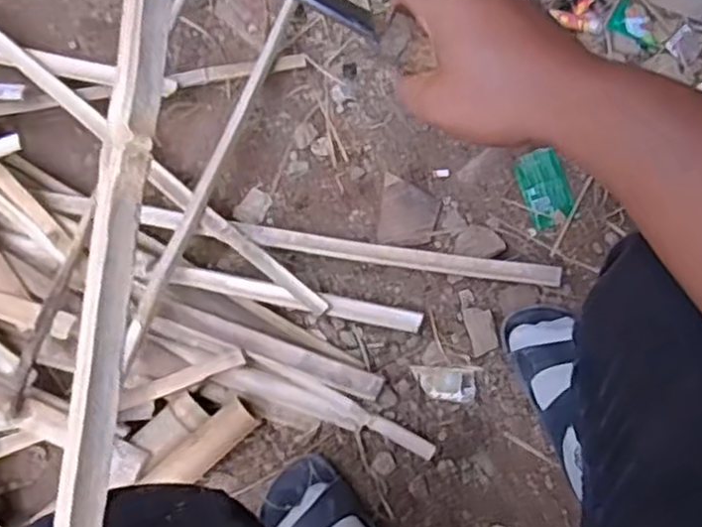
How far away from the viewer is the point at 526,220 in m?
0.861

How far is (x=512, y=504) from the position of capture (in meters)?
0.761

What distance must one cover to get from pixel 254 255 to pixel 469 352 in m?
0.265

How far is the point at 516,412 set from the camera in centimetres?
78.5

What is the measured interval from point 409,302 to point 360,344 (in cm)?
7.7

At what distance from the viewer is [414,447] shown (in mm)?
762

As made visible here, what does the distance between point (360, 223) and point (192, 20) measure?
1.275ft

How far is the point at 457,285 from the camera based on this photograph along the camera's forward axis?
33.41 inches

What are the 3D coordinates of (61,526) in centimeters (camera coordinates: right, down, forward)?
(-11.8, 11.3, 35.2)

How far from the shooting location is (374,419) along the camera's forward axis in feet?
2.554

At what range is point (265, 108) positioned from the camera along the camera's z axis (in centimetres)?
100.0

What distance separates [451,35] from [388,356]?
50.7cm

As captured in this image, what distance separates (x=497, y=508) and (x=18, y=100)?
29.03 inches

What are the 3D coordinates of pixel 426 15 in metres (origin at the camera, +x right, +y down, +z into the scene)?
(0.044, -0.133, 0.386)

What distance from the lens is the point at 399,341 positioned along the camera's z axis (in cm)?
83.6

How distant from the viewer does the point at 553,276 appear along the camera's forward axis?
782 mm

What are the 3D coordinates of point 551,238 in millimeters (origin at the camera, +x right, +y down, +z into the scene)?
(248, -30, 843)
